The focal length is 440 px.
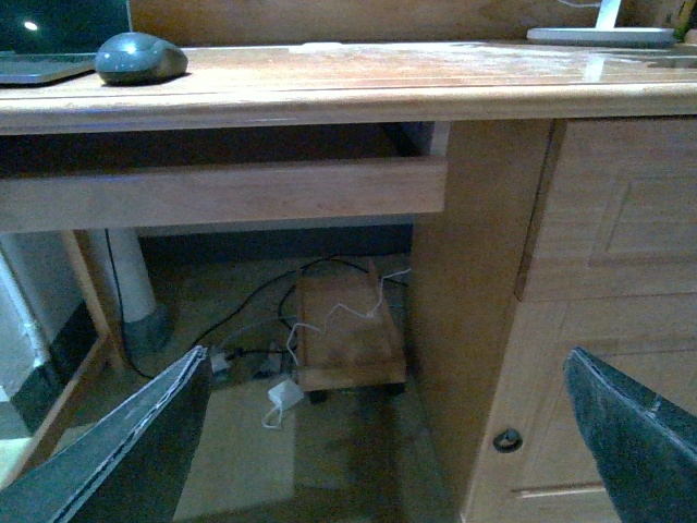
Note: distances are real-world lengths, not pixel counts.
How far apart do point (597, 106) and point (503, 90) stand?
83 millimetres

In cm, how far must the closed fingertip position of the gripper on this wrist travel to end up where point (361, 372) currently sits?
92.6

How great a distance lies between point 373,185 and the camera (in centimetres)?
35.9

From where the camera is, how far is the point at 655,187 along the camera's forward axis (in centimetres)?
41.2

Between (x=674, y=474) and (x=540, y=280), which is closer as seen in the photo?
(x=674, y=474)

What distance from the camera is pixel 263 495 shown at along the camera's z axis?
0.830 meters

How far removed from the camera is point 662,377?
21.85 inches

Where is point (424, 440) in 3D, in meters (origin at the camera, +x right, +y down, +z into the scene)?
(0.158, 0.366, 0.909)

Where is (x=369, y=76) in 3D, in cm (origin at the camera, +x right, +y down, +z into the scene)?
(1.9, -17.6, 40.1)

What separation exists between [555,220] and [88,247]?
38.01 inches

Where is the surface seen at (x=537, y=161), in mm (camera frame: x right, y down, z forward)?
(184, -102, 420)

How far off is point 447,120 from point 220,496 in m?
0.803

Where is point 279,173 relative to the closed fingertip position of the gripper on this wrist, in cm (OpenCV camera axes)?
(-6.4, -9.7, 24.8)

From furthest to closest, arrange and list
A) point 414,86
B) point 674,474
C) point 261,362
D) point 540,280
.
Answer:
1. point 261,362
2. point 540,280
3. point 414,86
4. point 674,474

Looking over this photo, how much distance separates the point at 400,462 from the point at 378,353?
25.3 cm

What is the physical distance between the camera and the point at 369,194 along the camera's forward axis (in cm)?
36.1

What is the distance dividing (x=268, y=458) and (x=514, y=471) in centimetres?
49.0

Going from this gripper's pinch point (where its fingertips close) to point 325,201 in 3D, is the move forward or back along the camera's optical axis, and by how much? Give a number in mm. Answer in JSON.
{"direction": "forward", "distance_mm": 260}

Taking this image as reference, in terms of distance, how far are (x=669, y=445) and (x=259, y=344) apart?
3.745ft

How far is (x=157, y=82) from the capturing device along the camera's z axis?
390mm

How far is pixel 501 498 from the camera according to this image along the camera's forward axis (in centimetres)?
67.0

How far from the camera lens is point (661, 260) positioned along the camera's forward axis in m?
0.458

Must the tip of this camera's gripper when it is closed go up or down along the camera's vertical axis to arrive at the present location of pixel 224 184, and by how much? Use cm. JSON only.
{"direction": "up", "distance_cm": 8.8}

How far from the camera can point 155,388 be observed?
82mm

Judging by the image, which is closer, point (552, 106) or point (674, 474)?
point (674, 474)

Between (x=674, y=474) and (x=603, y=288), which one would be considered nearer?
(x=674, y=474)

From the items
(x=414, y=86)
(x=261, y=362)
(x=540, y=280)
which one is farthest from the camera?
(x=261, y=362)
